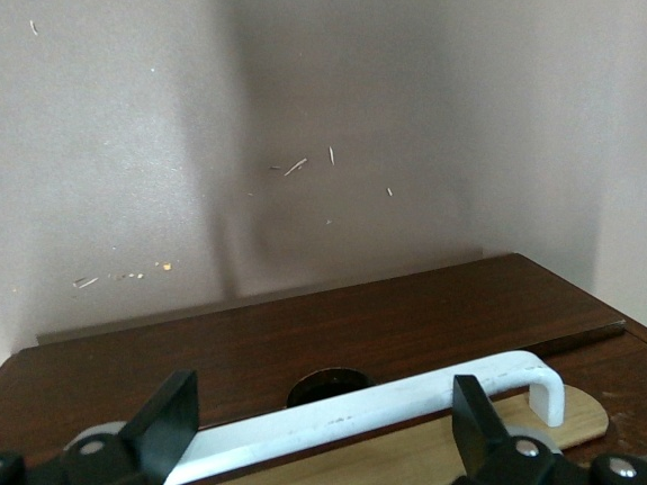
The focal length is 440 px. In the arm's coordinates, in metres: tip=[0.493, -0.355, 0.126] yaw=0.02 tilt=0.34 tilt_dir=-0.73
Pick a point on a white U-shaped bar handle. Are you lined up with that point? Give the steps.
White U-shaped bar handle: at (225, 448)
Going straight down, the gripper lands at: (324, 384)
Gap right in the image ≈ -0.036 m
Gap up in the image ≈ 0.001 m
Image right, in the arm's axes = (cos(yaw), sin(yaw)) = (cos(0.02), sin(0.02)) = (1.000, 0.020)
Image up, in the arm's axes = (-sin(yaw), cos(yaw)) = (-0.020, 1.000)
Move = gap right * image right + gap up * image up = -0.036 * (1.000, 0.020) + 0.001 * (-0.020, 1.000) = (-0.036, 0.000) m
Goal = tip + move = (0.493, -0.355) + (-0.036, 0.000) = (0.457, -0.355) m
Length of the move = sqrt((-0.036)^2 + 0.000^2) = 0.036 m
Lined up (within 0.02 m)? 0.036 >= 0.02, so no
